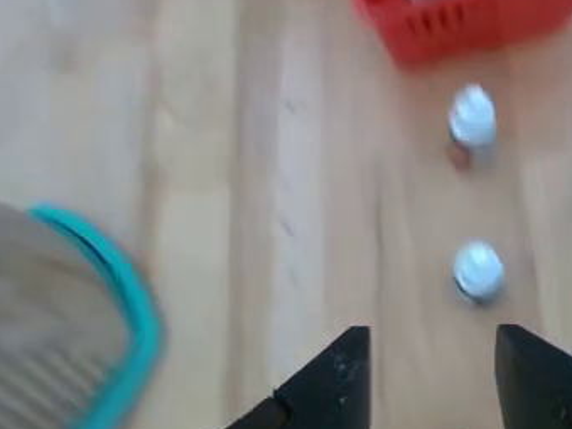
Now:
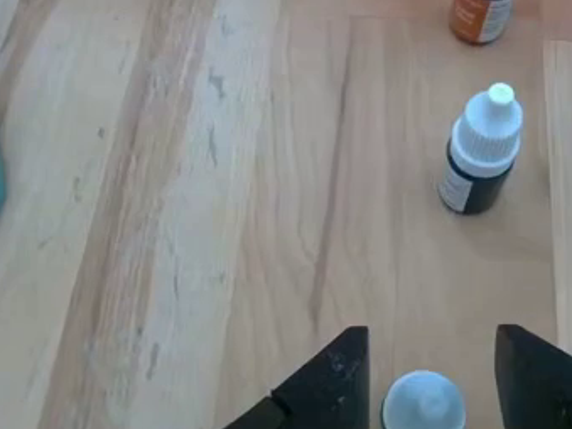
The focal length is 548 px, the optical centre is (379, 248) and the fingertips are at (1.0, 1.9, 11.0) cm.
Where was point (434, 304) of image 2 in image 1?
[460, 385]
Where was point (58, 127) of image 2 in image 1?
[188, 279]
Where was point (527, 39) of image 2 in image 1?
[507, 158]
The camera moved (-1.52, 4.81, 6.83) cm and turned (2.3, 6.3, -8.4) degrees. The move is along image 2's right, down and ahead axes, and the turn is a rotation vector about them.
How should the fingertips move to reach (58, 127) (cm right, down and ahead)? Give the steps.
Match in image 1: (188, 279)
Lens distortion: small
Corrected for the turn = (188, 279) rotated by (-2.3, -6.3, 8.4) degrees = (113, 269)
Disparity in y = 269 - 127 = 142 px
Pixels from centre = 269 - 248 = 21 px
Depth = (focal length * move down - pixels from centre * move ahead) / disparity = (548 * 4.81 - 21 * 6.83) / 142 = (2635.88 - 143.43) / 142 = 2492.45 / 142 = 17.6 cm
Right of the camera = (x - centre x) * depth / focal length = (58 - 379) * 17.6 / 548 = -10.3 cm
Down from the camera = (y - centre y) * depth / focal length = (127 - 248) * 17.6 / 548 = -3.9 cm
From the fingertips = (right, down, depth) - fingertips = (-10.3, -3.9, 17.6) - (1.0, 1.9, 11.0) = (-11.3, -5.8, 6.6) cm
Is that point where the fingertips would close? no
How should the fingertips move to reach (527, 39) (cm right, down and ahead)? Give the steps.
Match in image 1: (507, 158)
Lens distortion: small
Corrected for the turn = (507, 158) rotated by (-2.3, -6.3, 8.4) degrees = (454, 197)
Disparity in y = 197 - 39 = 158 px
Pixels from centre = 197 - 248 = -51 px
Depth = (focal length * move down - pixels from centre * move ahead) / disparity = (548 * 4.81 - (-51) * 6.83) / 158 = (2635.88 - (-348.33)) / 158 = 2984.21 / 158 = 18.9 cm
Right of the camera = (x - centre x) * depth / focal length = (527 - 379) * 18.9 / 548 = 5.1 cm
Down from the camera = (y - centre y) * depth / focal length = (39 - 248) * 18.9 / 548 = -7.2 cm
From the fingertips = (right, down, depth) - fingertips = (5.1, -7.2, 18.9) - (1.0, 1.9, 11.0) = (4.1, -9.1, 7.9) cm
Is that point where the fingertips would close? no
